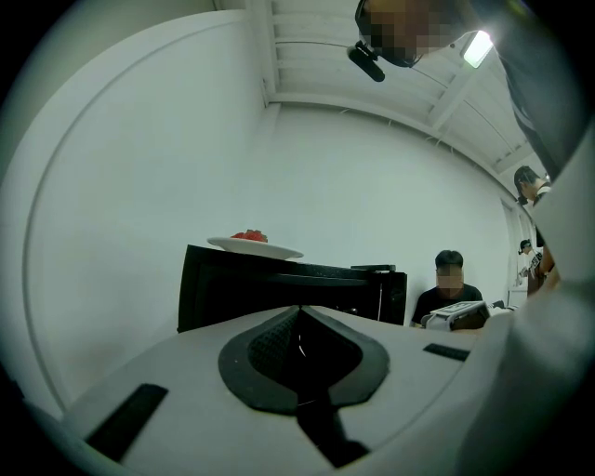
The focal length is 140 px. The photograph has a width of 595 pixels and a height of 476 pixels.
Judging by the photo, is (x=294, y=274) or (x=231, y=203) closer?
(x=294, y=274)

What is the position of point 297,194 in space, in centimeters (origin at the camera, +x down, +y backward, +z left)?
(-31.3, -101.5, 1.2)

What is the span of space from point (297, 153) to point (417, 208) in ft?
3.815

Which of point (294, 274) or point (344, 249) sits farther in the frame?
point (344, 249)

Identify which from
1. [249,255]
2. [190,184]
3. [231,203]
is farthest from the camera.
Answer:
[231,203]

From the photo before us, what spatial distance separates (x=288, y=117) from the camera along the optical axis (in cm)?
118.2

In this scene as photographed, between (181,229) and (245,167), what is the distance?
2.343ft

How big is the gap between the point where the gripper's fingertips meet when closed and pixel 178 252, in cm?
65.4

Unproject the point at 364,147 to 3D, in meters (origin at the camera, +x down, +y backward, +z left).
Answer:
(-0.848, -1.127, -0.615)

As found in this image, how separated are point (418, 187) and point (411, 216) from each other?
0.357 meters

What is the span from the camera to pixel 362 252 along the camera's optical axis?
0.951 meters

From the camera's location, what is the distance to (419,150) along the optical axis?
1171 millimetres

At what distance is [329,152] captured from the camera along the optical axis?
43.24 inches

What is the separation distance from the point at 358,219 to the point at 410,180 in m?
0.741

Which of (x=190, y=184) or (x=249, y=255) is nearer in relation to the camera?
(x=249, y=255)

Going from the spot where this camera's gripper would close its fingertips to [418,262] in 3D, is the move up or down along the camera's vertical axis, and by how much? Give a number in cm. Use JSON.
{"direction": "down", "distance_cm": 15.7}

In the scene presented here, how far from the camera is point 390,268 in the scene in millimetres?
267

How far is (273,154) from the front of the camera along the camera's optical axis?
1079 millimetres

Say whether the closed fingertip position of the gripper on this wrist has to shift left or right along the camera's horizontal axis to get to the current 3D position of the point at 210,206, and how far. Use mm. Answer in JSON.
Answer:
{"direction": "left", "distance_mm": 499}

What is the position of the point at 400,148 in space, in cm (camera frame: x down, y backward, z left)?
(-93.9, -115.2, -106.1)

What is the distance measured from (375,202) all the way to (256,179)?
0.942m

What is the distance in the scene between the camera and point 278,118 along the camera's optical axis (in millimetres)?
1176

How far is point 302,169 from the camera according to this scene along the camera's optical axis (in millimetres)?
1058

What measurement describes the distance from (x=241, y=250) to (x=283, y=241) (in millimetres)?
779

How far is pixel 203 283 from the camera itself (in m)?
0.149

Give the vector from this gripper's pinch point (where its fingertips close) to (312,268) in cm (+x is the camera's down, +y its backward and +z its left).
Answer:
(-0.3, -11.5, -1.4)

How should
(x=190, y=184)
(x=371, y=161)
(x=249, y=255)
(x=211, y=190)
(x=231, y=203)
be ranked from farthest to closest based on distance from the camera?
1. (x=371, y=161)
2. (x=231, y=203)
3. (x=211, y=190)
4. (x=190, y=184)
5. (x=249, y=255)
